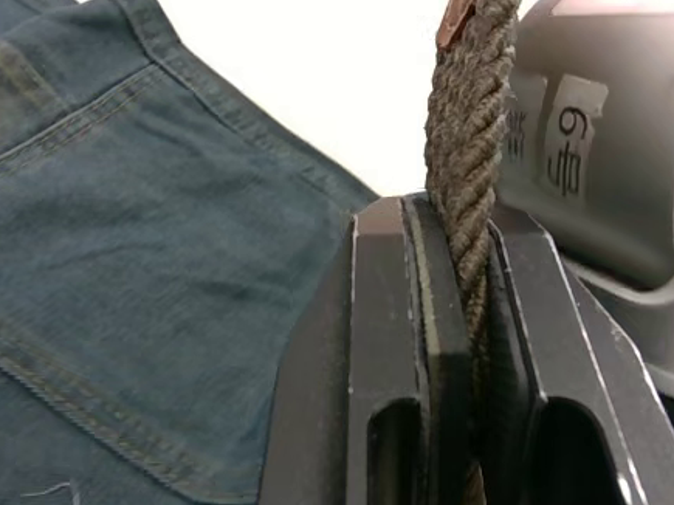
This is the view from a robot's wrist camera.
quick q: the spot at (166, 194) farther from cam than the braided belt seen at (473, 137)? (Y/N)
Y

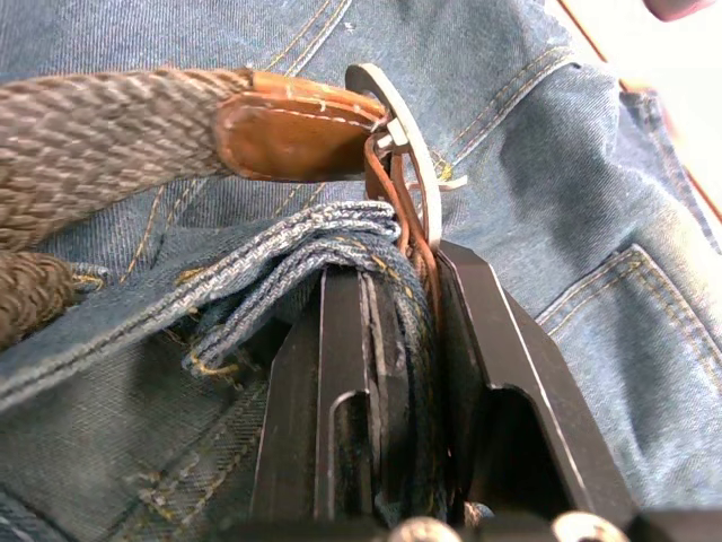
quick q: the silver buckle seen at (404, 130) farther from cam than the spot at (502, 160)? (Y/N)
N

